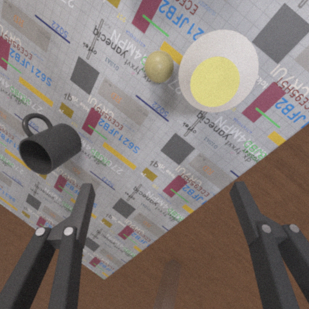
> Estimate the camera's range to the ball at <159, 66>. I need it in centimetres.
The ball at <159, 66> sits about 27.2 centimetres away.
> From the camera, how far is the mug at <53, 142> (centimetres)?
It's roughly 35.7 centimetres from the lens.
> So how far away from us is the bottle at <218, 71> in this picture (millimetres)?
The depth is 125 millimetres.
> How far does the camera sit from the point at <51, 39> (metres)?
0.342 metres or so.
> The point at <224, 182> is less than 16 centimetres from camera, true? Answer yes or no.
No.
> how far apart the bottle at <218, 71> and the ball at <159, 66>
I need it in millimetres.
Looks like 166 millimetres.
